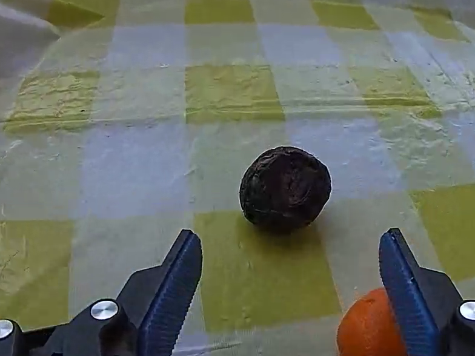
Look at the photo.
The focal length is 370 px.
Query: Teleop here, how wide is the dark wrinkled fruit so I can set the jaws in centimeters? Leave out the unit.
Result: 3.6
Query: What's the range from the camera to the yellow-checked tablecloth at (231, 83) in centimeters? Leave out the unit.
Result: 22.9
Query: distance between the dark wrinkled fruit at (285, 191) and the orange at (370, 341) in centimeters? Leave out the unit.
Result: 7.1
